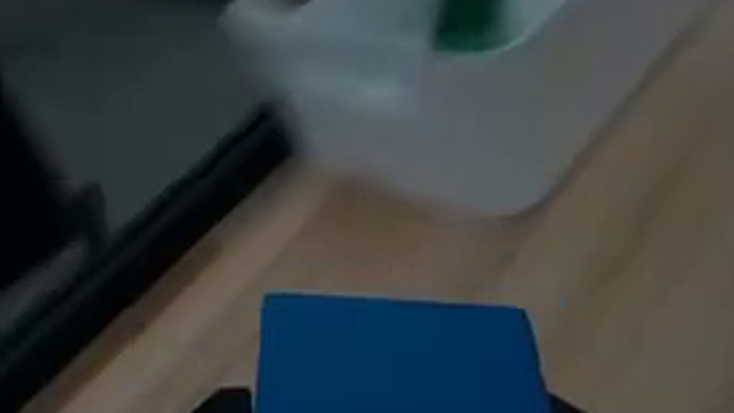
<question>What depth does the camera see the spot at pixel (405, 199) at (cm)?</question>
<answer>37.5 cm</answer>
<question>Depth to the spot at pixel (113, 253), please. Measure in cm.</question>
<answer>37.1 cm</answer>
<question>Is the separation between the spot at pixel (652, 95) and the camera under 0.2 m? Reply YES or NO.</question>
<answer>NO</answer>
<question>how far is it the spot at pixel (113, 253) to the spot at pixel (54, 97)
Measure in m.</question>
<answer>2.169 m</answer>
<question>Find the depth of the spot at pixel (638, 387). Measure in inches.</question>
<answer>11.0 in</answer>
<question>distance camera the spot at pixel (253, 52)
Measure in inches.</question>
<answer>14.4 in</answer>
